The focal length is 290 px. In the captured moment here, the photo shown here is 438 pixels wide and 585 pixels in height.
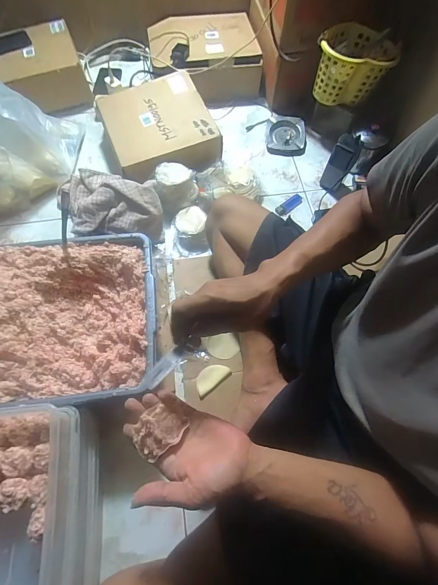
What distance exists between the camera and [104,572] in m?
0.481

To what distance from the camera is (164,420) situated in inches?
14.29

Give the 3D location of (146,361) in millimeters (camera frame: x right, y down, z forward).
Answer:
(-119, 113, 479)

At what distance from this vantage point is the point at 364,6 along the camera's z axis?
0.750 m

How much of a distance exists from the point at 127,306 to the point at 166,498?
337 millimetres

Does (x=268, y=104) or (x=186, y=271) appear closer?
(x=186, y=271)

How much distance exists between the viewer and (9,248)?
1.795 feet

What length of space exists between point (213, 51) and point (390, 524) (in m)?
1.129

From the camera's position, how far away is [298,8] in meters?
0.700

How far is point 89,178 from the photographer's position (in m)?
0.735

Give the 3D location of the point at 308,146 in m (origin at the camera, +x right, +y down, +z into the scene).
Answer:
(0.262, -0.426, 0.851)

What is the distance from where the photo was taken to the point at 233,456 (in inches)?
13.08

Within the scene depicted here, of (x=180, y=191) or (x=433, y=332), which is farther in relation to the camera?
(x=180, y=191)

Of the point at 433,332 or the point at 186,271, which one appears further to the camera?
the point at 186,271

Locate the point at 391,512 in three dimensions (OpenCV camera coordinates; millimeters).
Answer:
(195, 247, 329)

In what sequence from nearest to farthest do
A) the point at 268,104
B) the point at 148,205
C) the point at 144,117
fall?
the point at 148,205, the point at 144,117, the point at 268,104

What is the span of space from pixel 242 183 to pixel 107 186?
1.059ft

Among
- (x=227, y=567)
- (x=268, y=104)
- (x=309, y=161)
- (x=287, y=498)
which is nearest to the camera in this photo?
(x=287, y=498)

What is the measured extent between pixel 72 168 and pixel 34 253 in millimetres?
351

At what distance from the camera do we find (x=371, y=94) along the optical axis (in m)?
0.748

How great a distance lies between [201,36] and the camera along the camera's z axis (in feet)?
2.936

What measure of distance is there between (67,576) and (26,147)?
0.850 metres

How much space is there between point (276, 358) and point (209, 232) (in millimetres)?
303
